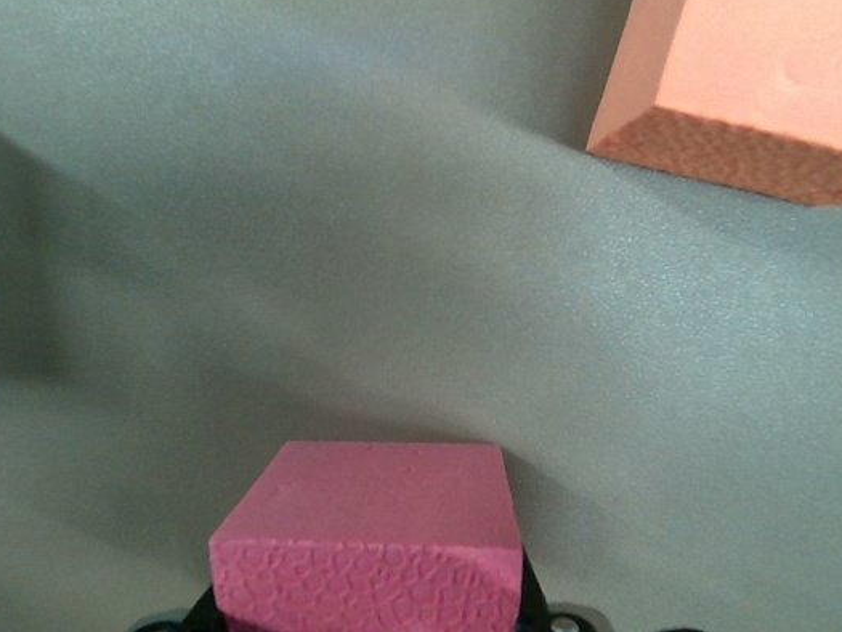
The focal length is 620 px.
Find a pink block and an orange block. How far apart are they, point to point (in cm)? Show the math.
Pink block: pixel (366, 560), depth ≈ 11.5 cm
Orange block: pixel (773, 71), depth ≈ 9.6 cm
Difference in the image plane ≈ 10.6 cm
Depth difference = 11.5 − 9.6 = 1.9 cm
Distance = √(difference in the image plane² + depth difference²) = √(10.6² + 1.9²) = 10.8 cm
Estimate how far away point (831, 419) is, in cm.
16.2
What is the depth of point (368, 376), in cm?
16.9
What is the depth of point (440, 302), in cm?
16.5
